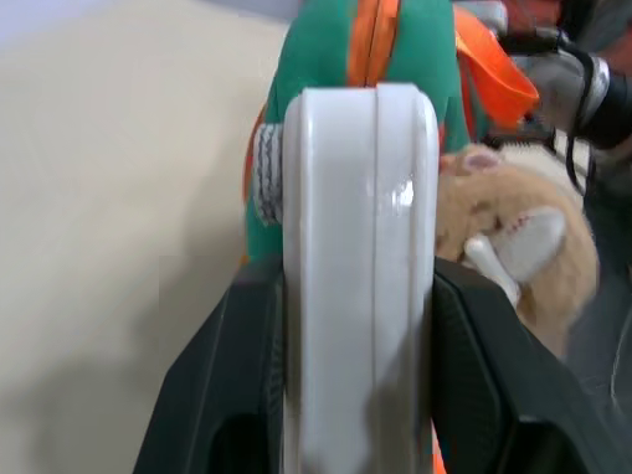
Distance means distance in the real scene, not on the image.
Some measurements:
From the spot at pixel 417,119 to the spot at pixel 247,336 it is 44 millimeters.
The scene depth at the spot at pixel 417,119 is 80 millimeters.
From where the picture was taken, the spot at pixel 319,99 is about 82 millimeters away.
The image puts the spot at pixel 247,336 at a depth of 66 millimeters.
